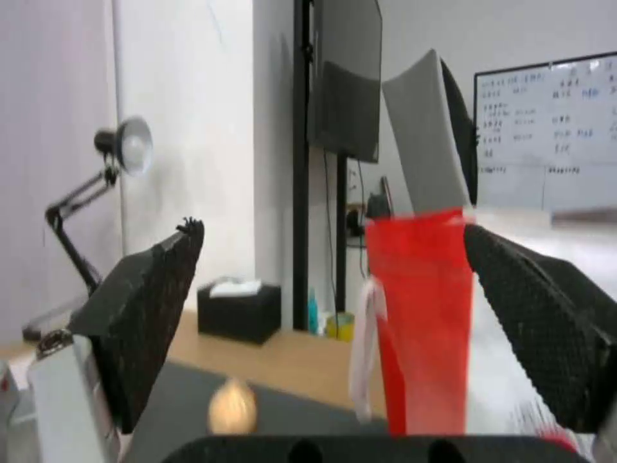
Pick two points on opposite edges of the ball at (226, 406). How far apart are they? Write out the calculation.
Real size ≈ 7.6 cm
Opposite edges: (209, 406), (256, 406)
Size in the image = 256 - 209 = 47 px
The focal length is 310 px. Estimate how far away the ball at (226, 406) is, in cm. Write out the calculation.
Distance from the camera = focal length × real size / size in the image = 310 × 7.6 / 47 = 50.1 cm
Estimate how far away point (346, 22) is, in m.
1.06
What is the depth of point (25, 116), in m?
1.11
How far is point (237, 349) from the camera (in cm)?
78.2
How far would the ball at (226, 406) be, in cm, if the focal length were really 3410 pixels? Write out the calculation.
Distance from the camera = focal length × real size / size in the image = 3410 × 7.6 / 47 = 551.4 cm
